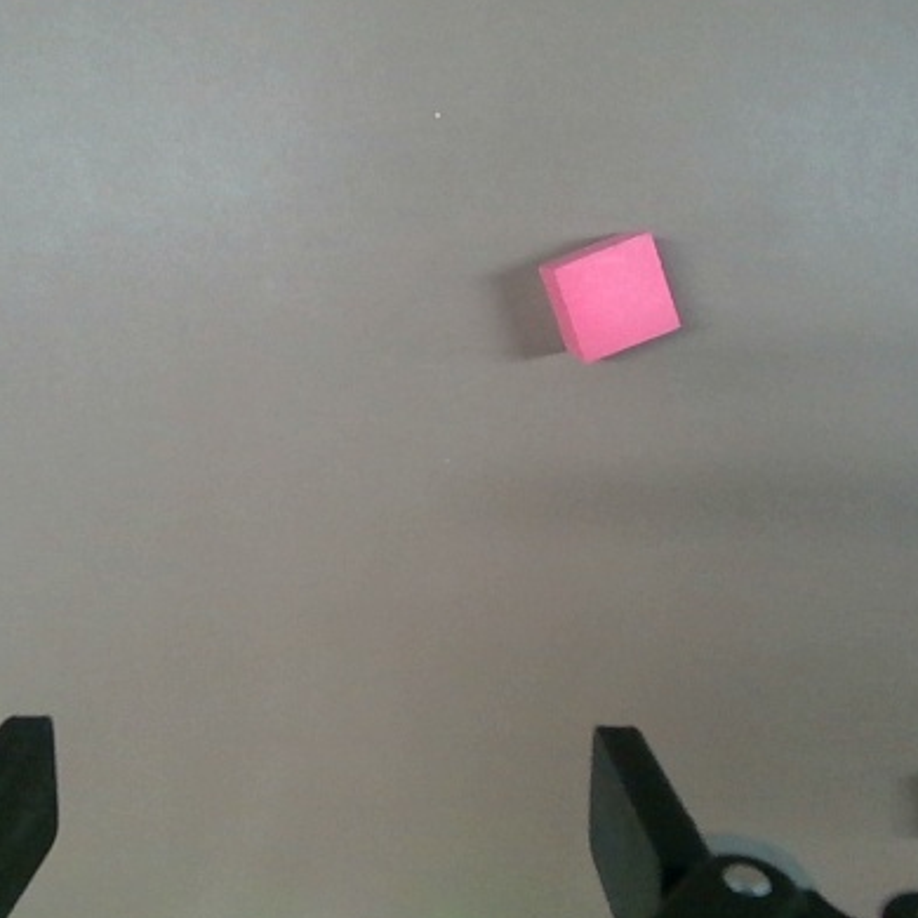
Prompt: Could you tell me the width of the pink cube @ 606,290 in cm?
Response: 6.4

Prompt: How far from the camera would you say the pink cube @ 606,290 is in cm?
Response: 52.8

